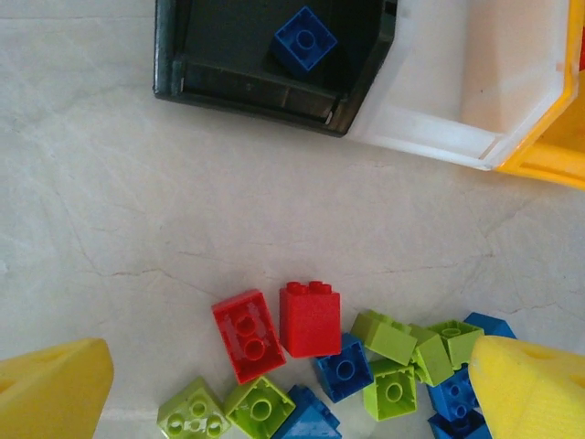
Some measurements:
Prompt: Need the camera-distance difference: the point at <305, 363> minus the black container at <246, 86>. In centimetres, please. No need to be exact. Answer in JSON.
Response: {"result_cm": 4}

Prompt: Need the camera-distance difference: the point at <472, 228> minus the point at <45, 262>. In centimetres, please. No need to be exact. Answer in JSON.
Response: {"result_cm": 8}

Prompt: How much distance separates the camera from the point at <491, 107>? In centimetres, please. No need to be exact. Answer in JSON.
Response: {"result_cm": 27}

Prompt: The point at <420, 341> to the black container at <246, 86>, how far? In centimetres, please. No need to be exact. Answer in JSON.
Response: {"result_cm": 20}

